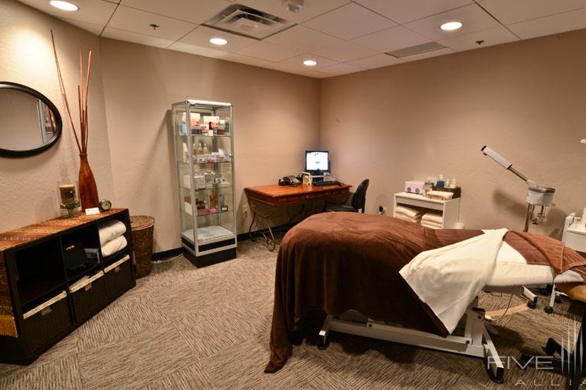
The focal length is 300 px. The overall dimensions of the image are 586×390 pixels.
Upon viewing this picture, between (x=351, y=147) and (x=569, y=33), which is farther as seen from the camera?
(x=351, y=147)

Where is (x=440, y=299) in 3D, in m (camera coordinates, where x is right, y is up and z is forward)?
(0.84, -0.60, 1.63)

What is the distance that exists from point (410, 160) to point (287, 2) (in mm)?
2495

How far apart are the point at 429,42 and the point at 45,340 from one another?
3983 millimetres

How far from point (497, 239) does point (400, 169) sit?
7.51 ft

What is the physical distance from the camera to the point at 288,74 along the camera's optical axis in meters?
4.44

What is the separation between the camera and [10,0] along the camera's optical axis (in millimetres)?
2223

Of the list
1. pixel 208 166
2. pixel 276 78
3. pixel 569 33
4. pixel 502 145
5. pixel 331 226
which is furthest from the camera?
pixel 276 78

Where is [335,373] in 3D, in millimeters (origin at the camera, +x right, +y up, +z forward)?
(279, -1128, 1861)

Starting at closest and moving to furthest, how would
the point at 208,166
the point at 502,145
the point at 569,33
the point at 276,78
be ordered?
1. the point at 569,33
2. the point at 502,145
3. the point at 208,166
4. the point at 276,78

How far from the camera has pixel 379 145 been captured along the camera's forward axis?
13.5ft

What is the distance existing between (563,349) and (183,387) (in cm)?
241

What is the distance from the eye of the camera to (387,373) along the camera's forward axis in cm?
184

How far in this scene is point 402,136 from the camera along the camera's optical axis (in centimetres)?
382

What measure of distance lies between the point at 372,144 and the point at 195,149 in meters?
2.38

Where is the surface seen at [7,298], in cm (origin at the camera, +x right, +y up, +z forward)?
(-172, -63, 195)

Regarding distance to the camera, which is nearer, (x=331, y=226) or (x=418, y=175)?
(x=331, y=226)

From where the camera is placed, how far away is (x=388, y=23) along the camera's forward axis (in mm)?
2388

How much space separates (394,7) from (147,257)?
3238mm

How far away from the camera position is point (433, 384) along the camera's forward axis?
5.70 ft

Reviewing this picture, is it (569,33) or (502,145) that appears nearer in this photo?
(569,33)

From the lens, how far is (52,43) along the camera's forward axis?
8.36ft

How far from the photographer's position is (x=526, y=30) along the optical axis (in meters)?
2.42
